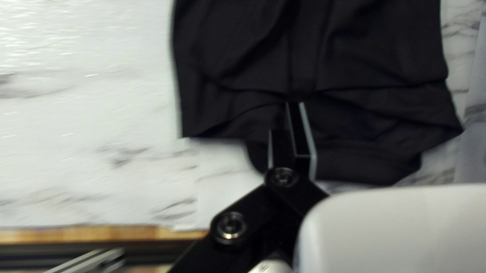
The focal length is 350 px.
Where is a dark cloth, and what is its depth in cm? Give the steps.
Location: (307, 13)
Edges: (174, 57), (443, 57)
Size in the image = 443 - 174 = 269 px
Physical size ≈ 27.4 cm
Distance from the camera = focal length · physical size / size in the image = 350 · 27.4 / 269 = 35.7 cm
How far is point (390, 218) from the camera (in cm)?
7.3
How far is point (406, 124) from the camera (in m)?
0.369
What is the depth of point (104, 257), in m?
0.337
